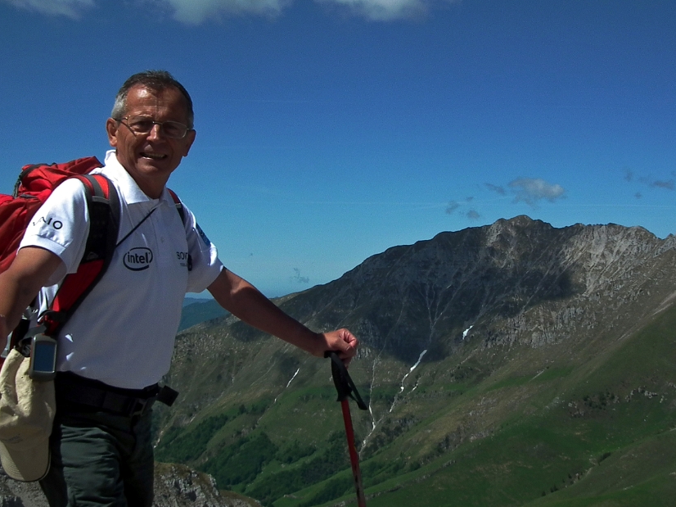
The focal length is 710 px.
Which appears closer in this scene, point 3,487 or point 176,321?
point 176,321

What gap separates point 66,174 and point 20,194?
0.40 m

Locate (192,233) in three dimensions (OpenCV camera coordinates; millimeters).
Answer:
(-1361, -196, 6855)

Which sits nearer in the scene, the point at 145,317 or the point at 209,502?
the point at 145,317

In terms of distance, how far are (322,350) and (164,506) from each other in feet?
227

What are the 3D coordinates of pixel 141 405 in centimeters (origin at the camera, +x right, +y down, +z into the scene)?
(-158, 122, 607)

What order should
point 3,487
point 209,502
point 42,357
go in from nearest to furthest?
point 42,357
point 3,487
point 209,502

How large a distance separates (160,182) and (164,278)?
897 mm

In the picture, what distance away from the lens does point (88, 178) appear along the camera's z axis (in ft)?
18.8

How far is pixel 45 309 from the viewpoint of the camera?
563 centimetres

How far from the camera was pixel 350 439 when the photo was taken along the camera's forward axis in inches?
290

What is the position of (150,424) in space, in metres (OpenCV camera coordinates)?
(-1.61, 1.47, 6.46)

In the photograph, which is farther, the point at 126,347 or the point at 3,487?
the point at 3,487

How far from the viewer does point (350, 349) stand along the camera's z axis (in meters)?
7.66

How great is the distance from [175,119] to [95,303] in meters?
1.73

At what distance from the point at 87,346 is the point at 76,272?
57cm

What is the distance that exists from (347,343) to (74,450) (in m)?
2.90

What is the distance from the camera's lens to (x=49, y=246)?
521cm

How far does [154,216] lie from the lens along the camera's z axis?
6142mm

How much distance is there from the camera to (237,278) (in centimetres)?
752

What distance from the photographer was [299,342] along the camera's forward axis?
7.41 m

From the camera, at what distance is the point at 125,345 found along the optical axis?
18.8 feet

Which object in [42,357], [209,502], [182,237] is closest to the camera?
[42,357]
